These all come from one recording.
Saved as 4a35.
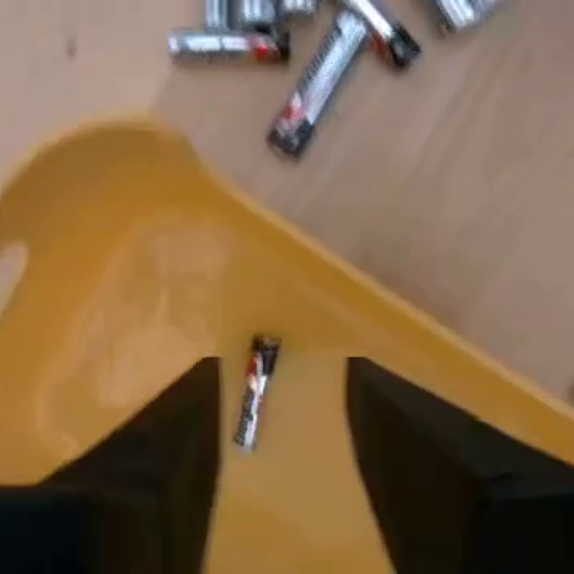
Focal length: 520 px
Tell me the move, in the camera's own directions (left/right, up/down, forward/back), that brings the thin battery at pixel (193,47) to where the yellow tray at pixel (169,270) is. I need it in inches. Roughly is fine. left: 0 in / down: 3 in / forward: 1 in
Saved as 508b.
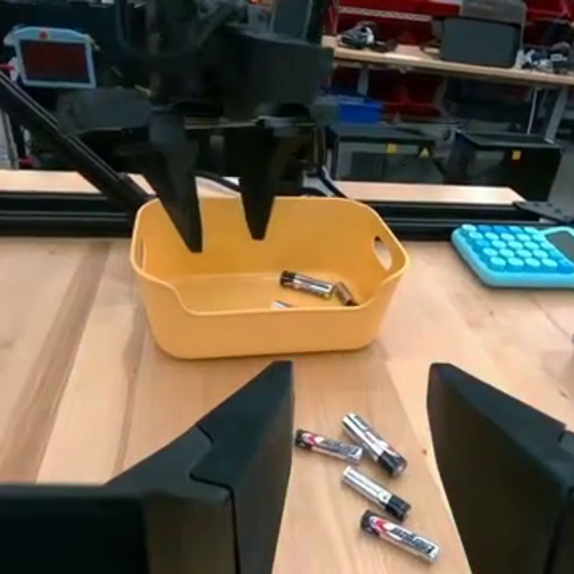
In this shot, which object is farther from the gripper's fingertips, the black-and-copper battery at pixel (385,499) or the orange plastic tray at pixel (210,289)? the orange plastic tray
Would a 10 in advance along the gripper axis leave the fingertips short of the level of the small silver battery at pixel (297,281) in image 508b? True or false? true
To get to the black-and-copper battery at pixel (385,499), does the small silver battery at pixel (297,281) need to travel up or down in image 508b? down
